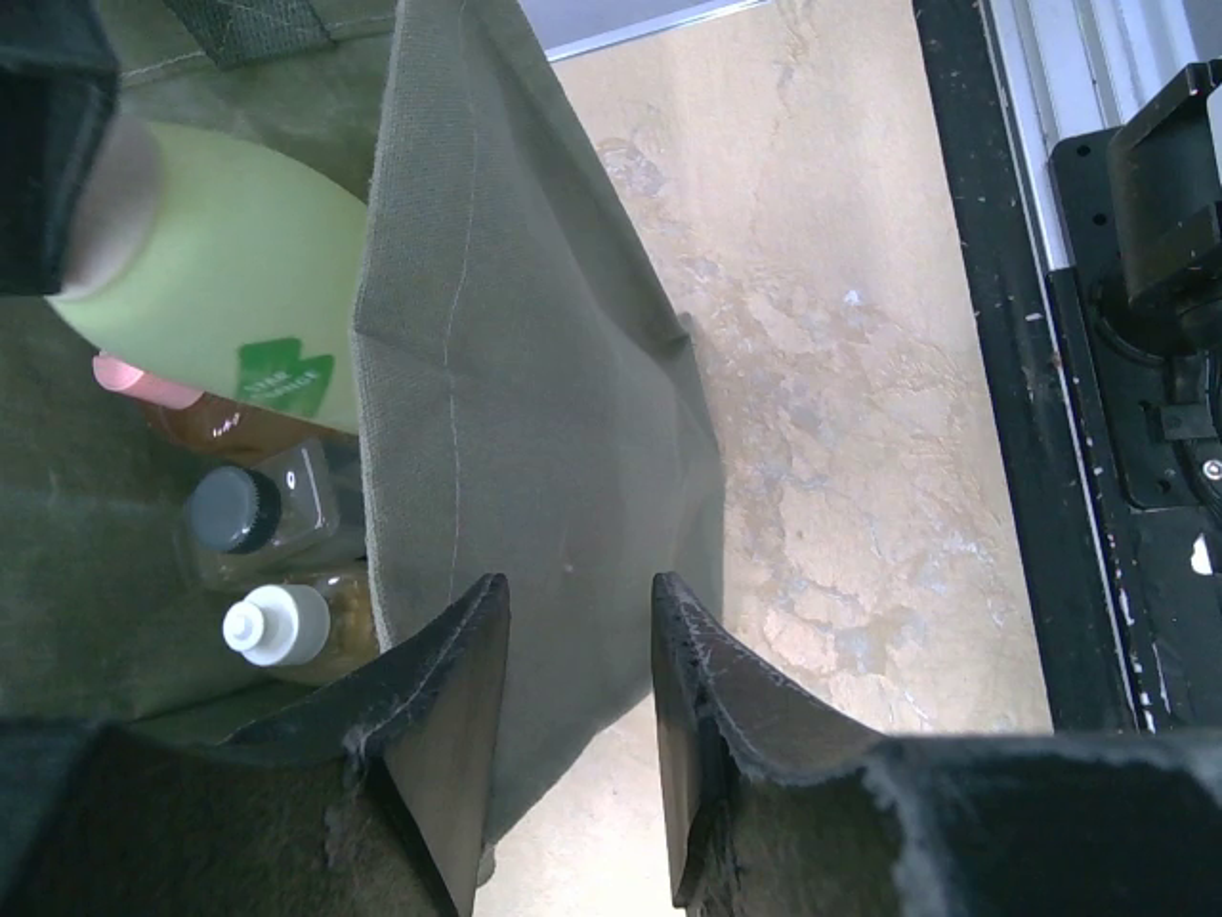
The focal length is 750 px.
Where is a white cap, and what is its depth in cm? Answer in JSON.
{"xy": [277, 625], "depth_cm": 27.5}
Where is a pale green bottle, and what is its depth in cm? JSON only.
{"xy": [214, 249], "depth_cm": 17.9}
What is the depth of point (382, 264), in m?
0.152
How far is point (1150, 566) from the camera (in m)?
0.356
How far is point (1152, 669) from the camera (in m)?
0.349
